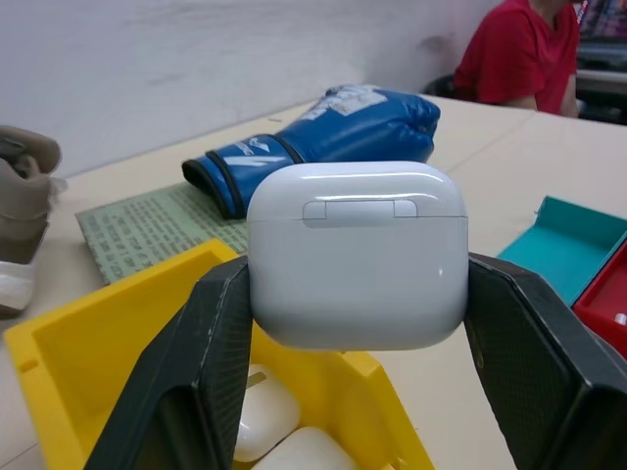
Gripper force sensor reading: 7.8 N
Estimate the camera's range to the point at column 36, row 160. (Unit: centimeters) Round it. Digits only.
37
Which one's further back, the point at column 94, row 223 or the white case at column 358, row 253?
point at column 94, row 223
What's the distance to the point at column 306, row 68 from the camera position in centimeters? Round it. Digits only.
81
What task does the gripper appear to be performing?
Moving an item at a bin
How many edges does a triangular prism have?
A triangular prism has nine edges.
Please give distance of the point at column 471, row 298 from the white case at column 358, row 253. (Unit: centimeters) Round it. Digits only.
3
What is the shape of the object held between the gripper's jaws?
It is a rounded rectangle with smoothly curved corners.
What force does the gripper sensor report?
7.8 N
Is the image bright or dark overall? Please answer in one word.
Bright
